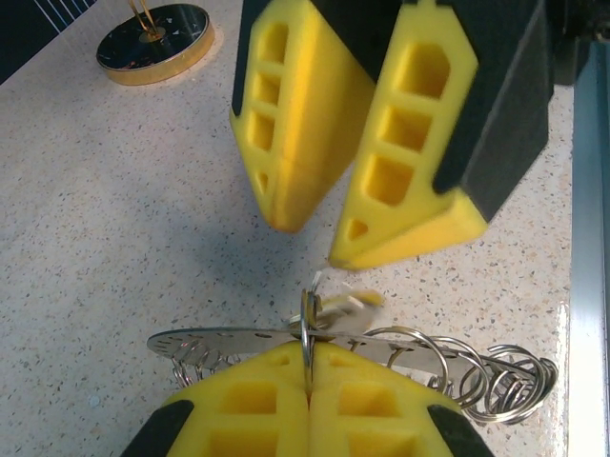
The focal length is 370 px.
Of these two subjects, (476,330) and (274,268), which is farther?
(274,268)

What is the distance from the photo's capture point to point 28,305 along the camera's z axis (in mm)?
305

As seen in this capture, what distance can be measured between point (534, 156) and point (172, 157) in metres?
0.344

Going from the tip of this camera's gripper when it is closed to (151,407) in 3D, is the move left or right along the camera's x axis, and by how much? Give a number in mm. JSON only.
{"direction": "left", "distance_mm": 103}

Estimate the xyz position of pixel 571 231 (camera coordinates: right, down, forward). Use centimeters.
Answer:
(18.8, 0.3, 25.9)

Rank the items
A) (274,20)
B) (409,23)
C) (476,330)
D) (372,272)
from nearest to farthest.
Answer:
(409,23)
(274,20)
(476,330)
(372,272)

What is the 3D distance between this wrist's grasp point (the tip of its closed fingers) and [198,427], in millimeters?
40

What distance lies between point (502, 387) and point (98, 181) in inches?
15.19

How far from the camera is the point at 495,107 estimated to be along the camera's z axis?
6.5cm

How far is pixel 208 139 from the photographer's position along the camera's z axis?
0.379 meters

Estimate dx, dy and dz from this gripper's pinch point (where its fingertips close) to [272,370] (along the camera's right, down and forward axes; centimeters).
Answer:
(-0.8, -0.5, -1.8)

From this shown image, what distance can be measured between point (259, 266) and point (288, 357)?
0.208 m

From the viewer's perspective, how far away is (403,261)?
10.57 inches

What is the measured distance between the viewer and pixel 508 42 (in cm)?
6.2

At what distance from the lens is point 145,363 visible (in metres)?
0.261

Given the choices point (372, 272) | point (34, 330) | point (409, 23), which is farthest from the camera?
point (34, 330)

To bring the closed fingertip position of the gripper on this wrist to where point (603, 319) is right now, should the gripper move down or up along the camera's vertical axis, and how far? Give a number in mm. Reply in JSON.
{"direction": "down", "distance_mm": 23}

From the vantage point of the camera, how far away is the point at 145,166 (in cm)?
37.4

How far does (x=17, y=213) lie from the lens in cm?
36.9

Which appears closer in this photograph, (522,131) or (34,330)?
(522,131)

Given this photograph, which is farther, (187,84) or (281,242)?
(187,84)

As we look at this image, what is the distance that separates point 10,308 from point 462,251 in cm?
36.5

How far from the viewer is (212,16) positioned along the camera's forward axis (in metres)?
0.523

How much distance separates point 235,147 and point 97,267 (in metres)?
0.165

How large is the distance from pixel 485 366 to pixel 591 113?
31.0 centimetres

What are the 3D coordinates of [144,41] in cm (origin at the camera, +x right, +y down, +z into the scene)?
(-20.7, -24.1, 47.5)

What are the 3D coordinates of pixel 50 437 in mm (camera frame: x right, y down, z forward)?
(-169, 139, 244)
